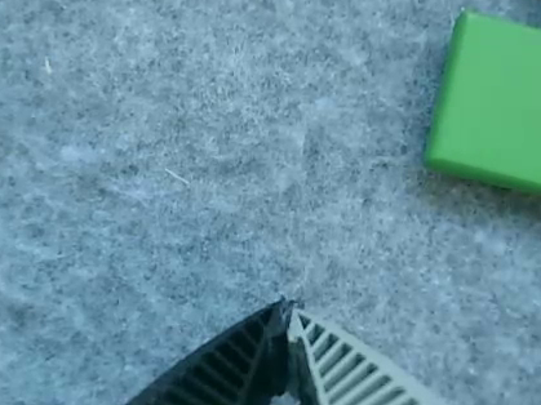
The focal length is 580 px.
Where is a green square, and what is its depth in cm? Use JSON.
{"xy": [520, 105], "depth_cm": 12.6}
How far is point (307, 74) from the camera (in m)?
0.137
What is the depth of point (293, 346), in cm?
11.6
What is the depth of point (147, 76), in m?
0.137
